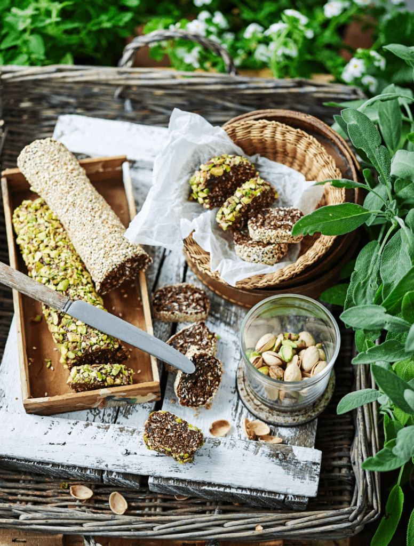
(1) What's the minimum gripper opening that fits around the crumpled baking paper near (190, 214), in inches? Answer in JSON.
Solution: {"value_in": 5.7}
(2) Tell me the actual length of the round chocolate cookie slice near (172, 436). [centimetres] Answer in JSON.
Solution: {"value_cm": 4.8}
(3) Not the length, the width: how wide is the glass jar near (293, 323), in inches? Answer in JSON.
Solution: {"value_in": 3.3}
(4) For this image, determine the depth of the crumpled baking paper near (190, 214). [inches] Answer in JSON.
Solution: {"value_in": 26.4}
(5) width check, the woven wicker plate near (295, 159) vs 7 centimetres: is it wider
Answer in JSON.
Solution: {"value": true}
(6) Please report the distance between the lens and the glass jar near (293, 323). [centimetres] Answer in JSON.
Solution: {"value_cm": 66.2}
